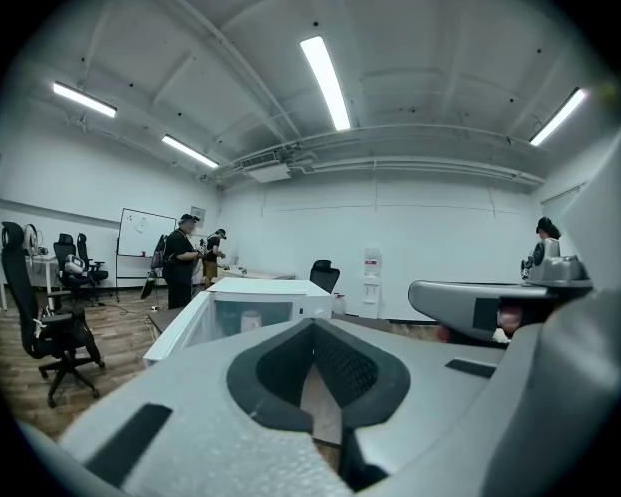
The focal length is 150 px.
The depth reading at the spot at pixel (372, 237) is 2.60 meters.
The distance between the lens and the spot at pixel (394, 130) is 2.02 meters.
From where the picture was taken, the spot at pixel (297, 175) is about 3.26 meters away.
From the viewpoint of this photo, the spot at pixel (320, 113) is 2.01 meters away.
